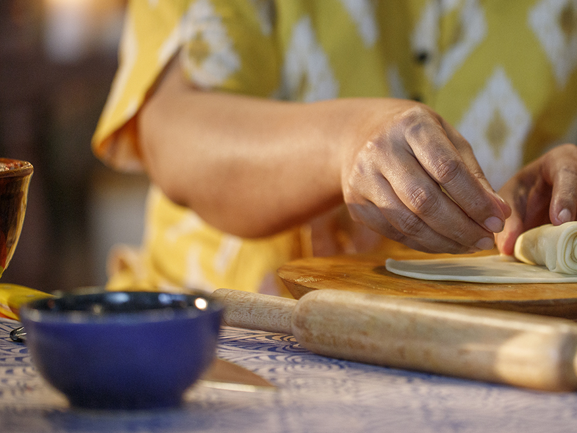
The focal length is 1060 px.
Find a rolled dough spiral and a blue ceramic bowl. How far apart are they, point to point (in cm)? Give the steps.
Rolled dough spiral: pixel (568, 248), depth: about 85.6 cm
Blue ceramic bowl: pixel (122, 346), depth: about 56.9 cm
Gap in the image plane: about 29.1 cm
Depth gap = 85.6 - 56.9 = 28.7 cm
Distance = sqrt(gap in the image plane^2 + depth gap^2) = sqrt(29.1^2 + 28.7^2) = 40.9 cm
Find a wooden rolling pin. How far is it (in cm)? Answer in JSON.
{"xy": [466, 341], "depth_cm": 63.7}
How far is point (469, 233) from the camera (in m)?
0.868
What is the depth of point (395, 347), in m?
0.655
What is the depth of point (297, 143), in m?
1.037
